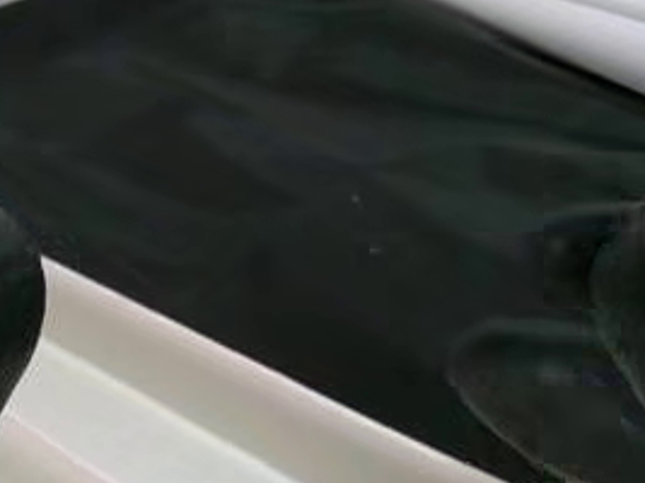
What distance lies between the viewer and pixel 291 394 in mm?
270

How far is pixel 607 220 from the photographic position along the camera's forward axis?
0.398 ft

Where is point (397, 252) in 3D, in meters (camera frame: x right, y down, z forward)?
(0.030, 0.004, 0.407)

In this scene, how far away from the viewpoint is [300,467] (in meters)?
0.271

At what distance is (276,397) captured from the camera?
27.2 centimetres

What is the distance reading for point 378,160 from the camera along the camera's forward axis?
47.8 centimetres

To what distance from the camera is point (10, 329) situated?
0.088 metres

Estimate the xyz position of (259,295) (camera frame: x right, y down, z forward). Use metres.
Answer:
(-0.025, 0.021, 0.383)

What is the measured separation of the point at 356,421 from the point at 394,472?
1.6 cm

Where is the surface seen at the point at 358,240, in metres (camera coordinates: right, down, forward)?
(0.015, -0.001, 0.416)

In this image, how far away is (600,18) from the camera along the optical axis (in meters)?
0.569

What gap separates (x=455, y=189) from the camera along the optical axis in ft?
1.482

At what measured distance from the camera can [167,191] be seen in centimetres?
45.9
